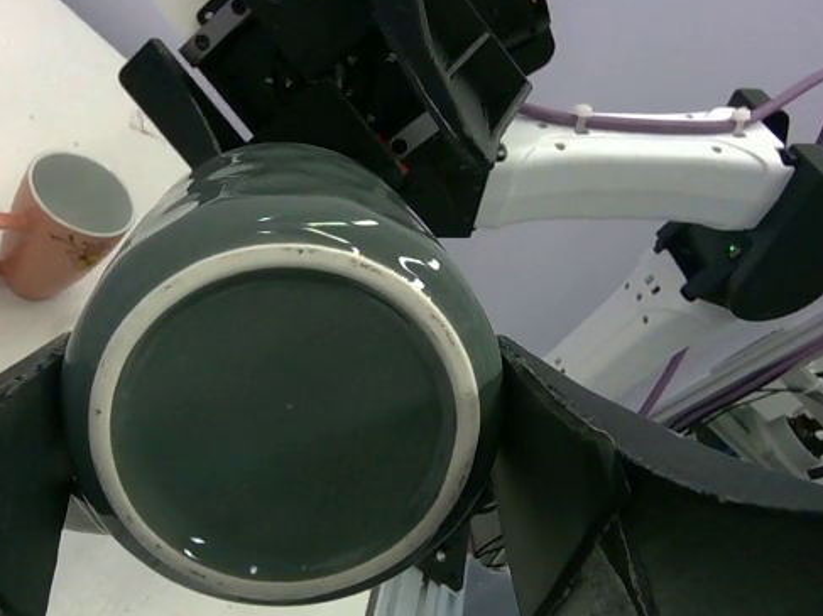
<question>Which side of the salmon-pink mug located at [68, 235] is the midpoint between the salmon-pink mug located at [68, 235] and the dark green mug located at [283, 370], left or right?
[a] left
[b] right</question>
<answer>[b] right</answer>
<question>Suppose someone exchanges the positions of the salmon-pink mug located at [68, 235] and the dark green mug located at [283, 370]; where would the salmon-pink mug located at [68, 235] sit relative to the dark green mug located at [283, 370] in the photo, left or right?
[a] right
[b] left</question>
<answer>[a] right</answer>
